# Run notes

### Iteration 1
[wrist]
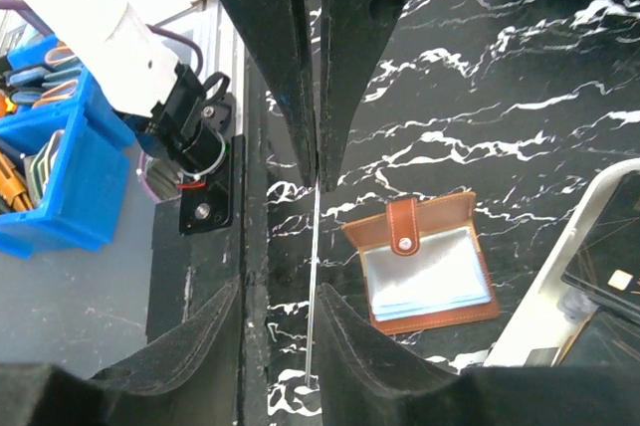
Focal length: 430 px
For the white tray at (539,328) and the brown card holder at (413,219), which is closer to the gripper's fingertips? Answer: The brown card holder.

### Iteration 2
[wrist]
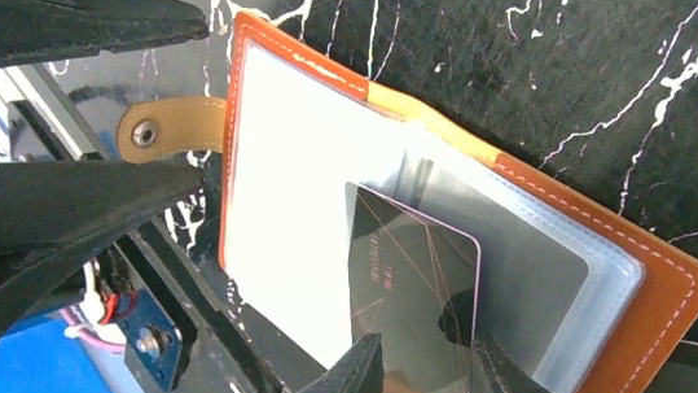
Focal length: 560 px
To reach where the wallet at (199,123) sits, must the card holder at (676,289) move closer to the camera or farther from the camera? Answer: Farther.
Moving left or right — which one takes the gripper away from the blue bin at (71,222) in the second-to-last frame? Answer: Right.
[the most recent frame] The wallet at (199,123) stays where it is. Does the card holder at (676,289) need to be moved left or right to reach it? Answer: Left.
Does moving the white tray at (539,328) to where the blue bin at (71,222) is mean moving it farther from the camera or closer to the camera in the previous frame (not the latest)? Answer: Farther.
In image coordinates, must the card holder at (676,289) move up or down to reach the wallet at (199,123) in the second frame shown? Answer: Up.
